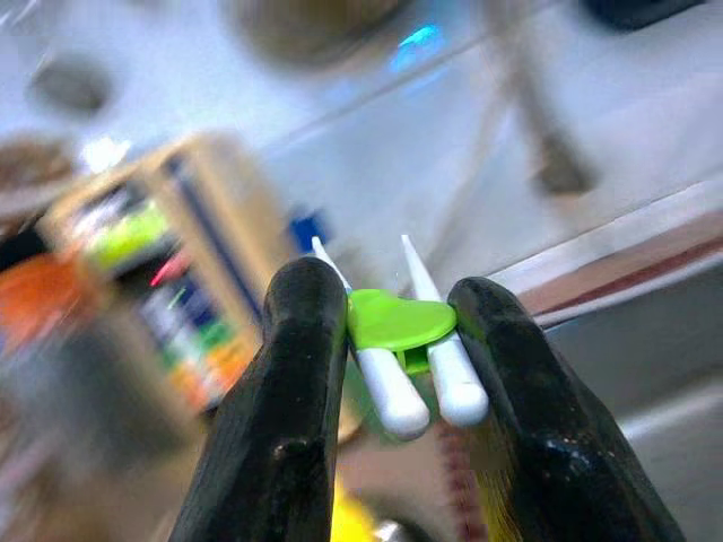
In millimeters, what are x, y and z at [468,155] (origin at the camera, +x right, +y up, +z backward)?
(110, 124, -485)

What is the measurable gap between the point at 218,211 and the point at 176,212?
0.030 metres

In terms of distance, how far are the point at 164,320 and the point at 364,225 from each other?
0.237 meters

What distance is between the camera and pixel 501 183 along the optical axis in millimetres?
491

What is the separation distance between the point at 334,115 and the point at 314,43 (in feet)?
0.237

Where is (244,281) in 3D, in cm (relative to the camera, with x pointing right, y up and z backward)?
(-9.1, -0.9, -33.9)

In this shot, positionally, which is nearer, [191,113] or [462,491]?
[462,491]

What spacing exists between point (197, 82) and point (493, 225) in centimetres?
35.3

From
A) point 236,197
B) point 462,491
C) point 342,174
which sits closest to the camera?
point 462,491

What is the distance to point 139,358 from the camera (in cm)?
33.6

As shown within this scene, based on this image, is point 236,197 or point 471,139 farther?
point 471,139

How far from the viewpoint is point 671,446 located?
0.421 meters

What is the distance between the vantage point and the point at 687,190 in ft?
1.624

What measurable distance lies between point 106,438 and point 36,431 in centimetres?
4.1

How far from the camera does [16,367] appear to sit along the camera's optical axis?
281 mm

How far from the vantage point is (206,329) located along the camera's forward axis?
0.346m

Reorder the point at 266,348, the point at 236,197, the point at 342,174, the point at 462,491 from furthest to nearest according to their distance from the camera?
1. the point at 342,174
2. the point at 236,197
3. the point at 462,491
4. the point at 266,348

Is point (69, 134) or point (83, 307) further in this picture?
point (69, 134)

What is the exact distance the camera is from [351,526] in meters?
0.234

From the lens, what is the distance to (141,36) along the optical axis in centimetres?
46.4

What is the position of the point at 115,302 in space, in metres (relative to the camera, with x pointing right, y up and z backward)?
(-0.191, -0.024, -0.344)

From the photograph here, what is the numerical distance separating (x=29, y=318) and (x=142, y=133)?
26.8 cm

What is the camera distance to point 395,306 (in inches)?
4.14
